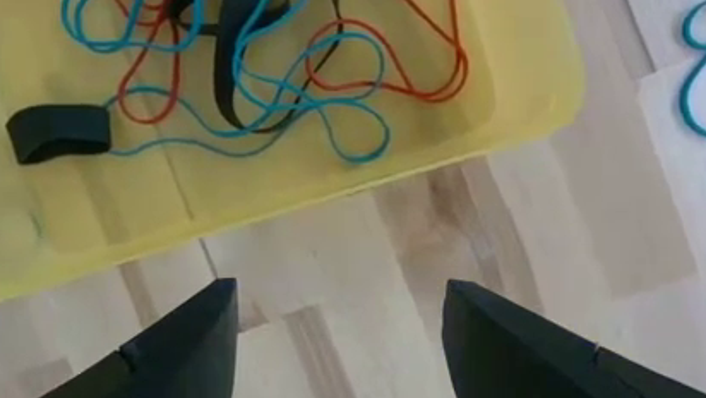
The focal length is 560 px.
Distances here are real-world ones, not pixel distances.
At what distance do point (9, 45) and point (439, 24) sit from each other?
21.0 centimetres

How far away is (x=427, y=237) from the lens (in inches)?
10.82

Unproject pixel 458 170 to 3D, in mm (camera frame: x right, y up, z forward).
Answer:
(50, 13, 275)

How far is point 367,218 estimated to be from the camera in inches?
10.75

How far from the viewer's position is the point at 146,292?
26.9 cm

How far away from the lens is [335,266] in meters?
0.273

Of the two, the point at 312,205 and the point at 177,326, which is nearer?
the point at 177,326

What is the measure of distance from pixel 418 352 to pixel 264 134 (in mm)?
130

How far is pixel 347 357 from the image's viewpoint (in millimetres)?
275

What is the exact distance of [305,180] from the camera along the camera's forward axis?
0.885 ft

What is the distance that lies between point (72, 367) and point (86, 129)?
4.80 inches

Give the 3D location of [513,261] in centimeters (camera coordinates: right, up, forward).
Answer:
(7.6, -3.0, 27.7)

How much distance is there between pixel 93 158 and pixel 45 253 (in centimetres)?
5.4

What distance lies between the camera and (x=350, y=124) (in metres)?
0.269

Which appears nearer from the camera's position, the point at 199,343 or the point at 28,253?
the point at 199,343

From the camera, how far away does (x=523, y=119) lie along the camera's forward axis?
0.273 metres

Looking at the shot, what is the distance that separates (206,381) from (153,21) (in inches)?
8.92

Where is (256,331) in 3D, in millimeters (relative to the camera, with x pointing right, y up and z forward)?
(-48, -66, 272)

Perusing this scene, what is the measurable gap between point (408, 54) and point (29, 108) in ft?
0.584

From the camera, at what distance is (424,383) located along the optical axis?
0.910ft
